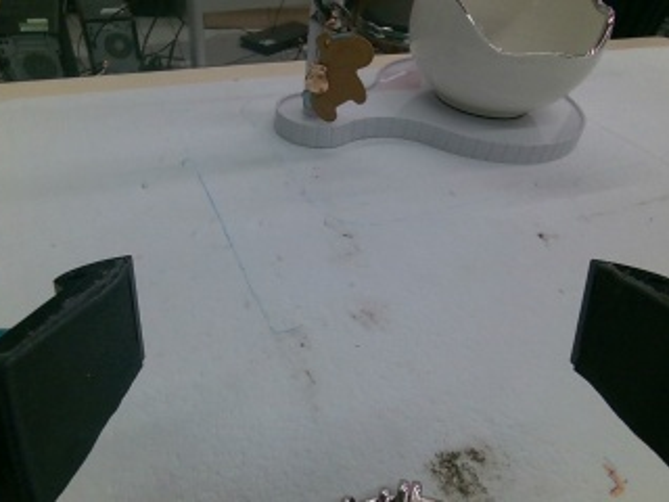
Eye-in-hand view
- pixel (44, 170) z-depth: 262 mm
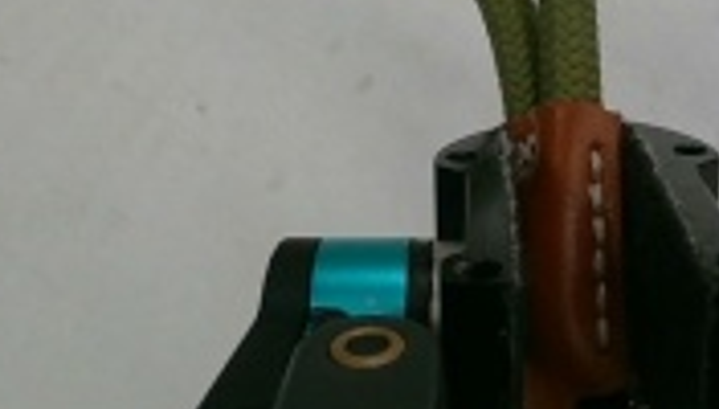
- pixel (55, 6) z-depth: 265 mm
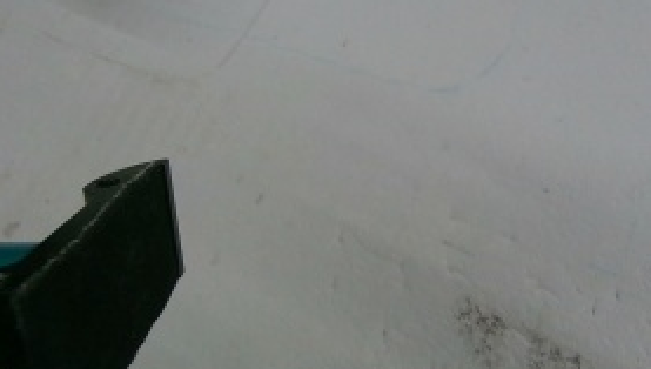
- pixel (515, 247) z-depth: 199 mm
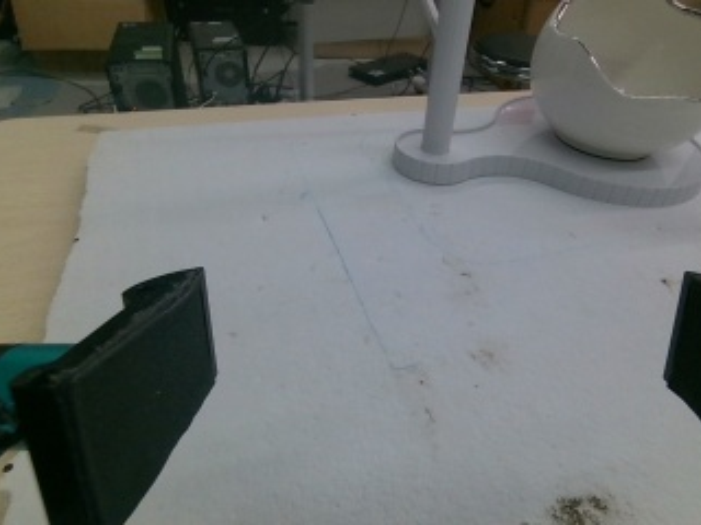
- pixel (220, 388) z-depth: 198 mm
